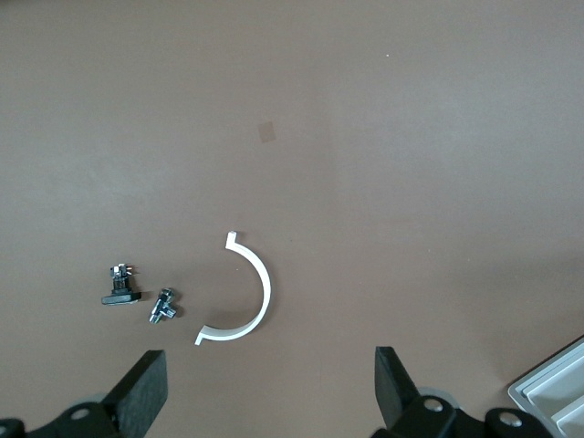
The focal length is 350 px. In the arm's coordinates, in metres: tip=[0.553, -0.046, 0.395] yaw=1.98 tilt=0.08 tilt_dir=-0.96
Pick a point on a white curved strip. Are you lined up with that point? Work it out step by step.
White curved strip: pixel (210, 333)
Going straight down, the gripper lands at: (307, 235)
Error right in the picture ≈ -0.159 m
Error up in the picture ≈ -0.158 m
Picture right, in the arm's axes = (cos(yaw), sin(yaw)) = (cos(1.98), sin(1.98)) = (-0.398, 0.917)
Picture up, in the arm's axes = (-sin(yaw), cos(yaw)) = (-0.917, -0.398)
Move = error right * picture right + error up * picture up = -0.159 * (-0.398, 0.917) + (-0.158) * (-0.917, -0.398) = (0.208, -0.083) m
New position = tip + move = (0.553, -0.046) + (0.208, -0.083) = (0.761, -0.129) m
Length of the move = sqrt(0.208^2 + (-0.083)^2) = 0.224 m
Lined up (within 0.02 m)? 0.224 >= 0.02, so no
